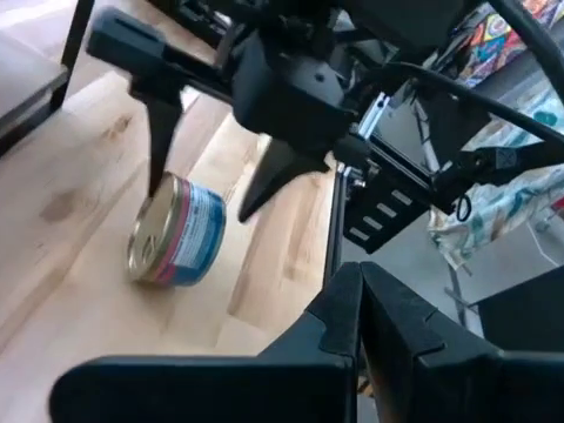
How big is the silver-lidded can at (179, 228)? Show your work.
True size ≈ 7.6 cm
Endpoints: (159, 284), (195, 185)
Size in pixels = √((195 − 159)² + (284 − 185)²) = 105 px
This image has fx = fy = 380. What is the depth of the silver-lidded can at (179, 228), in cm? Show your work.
Depth = focal length × true size / size in pixels = 380 × 7.6 / 105 = 27.5 cm
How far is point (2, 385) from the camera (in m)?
0.214
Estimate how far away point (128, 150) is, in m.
0.372
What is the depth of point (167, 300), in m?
0.305
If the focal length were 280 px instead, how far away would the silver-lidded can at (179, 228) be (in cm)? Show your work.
Depth = focal length × true size / size in pixels = 280 × 7.6 / 105 = 20.3 cm
